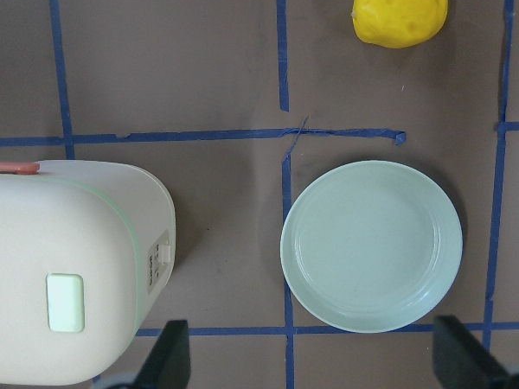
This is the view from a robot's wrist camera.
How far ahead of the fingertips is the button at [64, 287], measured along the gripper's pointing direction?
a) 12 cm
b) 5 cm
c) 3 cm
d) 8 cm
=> a) 12 cm
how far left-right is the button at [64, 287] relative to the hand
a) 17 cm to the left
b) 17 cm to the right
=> a) 17 cm to the left
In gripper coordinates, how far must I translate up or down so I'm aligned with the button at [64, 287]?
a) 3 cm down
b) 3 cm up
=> a) 3 cm down
